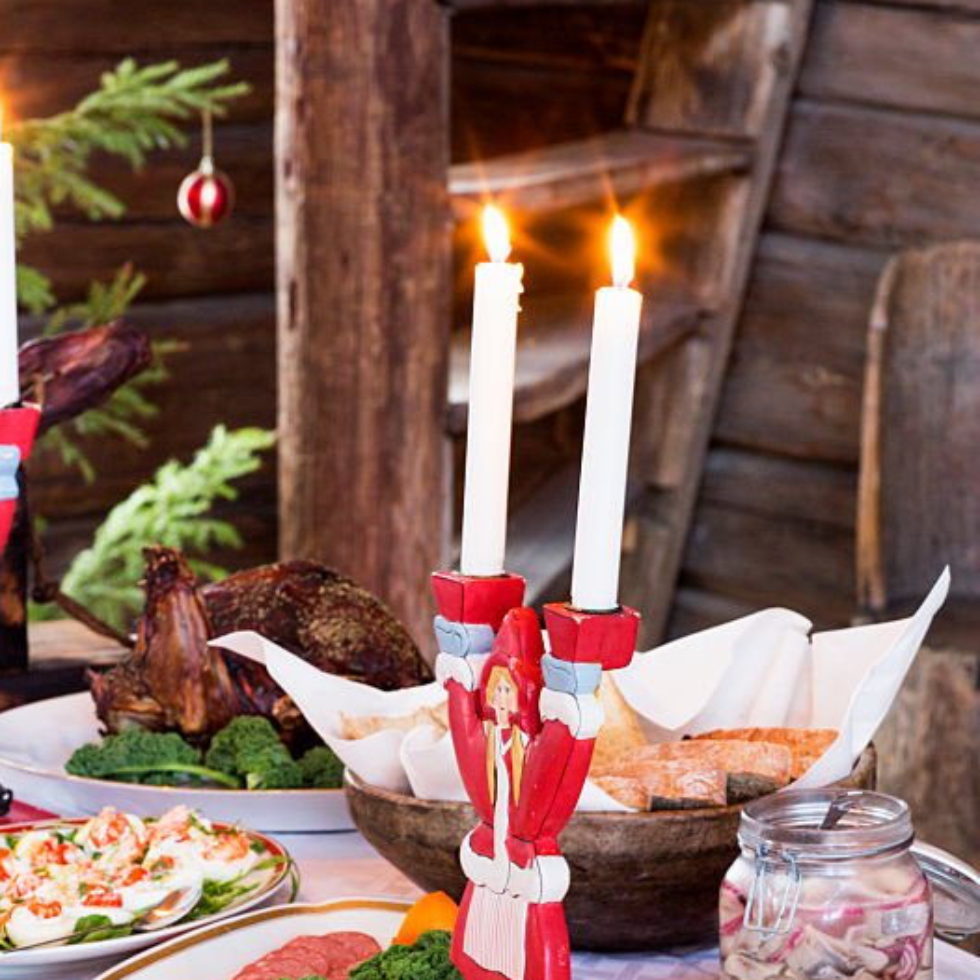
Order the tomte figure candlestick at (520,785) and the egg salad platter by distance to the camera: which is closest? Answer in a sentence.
Between the tomte figure candlestick at (520,785) and the egg salad platter, the one more in the foreground is the tomte figure candlestick.
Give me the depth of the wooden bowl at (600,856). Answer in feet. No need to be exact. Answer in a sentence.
The distance between the camera and the wooden bowl at (600,856) comes out to 6 feet.
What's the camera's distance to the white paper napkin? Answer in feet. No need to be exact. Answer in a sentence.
Relative to the camera, the white paper napkin sits at a depth of 7 feet.
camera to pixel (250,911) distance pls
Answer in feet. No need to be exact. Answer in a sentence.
From the viewpoint of this photo, pixel (250,911) is 7 feet away.
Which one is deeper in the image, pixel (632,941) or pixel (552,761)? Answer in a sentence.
Of pixel (552,761) and pixel (632,941), the one with the larger depth is pixel (632,941).
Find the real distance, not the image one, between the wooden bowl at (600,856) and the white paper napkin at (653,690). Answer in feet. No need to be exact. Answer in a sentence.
The distance from the wooden bowl at (600,856) to the white paper napkin at (653,690) is 1 foot.
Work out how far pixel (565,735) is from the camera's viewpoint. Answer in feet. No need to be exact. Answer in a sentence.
Pixel (565,735) is at a depth of 6 feet.
